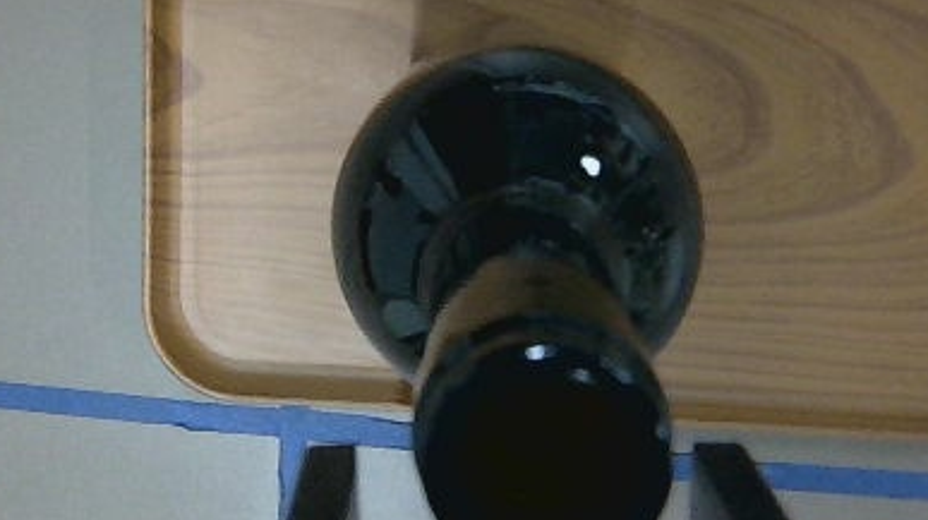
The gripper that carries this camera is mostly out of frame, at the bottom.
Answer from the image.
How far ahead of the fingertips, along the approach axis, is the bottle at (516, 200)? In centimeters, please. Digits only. 3.2
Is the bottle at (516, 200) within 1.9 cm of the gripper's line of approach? no
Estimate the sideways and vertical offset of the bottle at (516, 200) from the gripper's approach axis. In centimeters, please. 0.1 to the right and 3.9 up
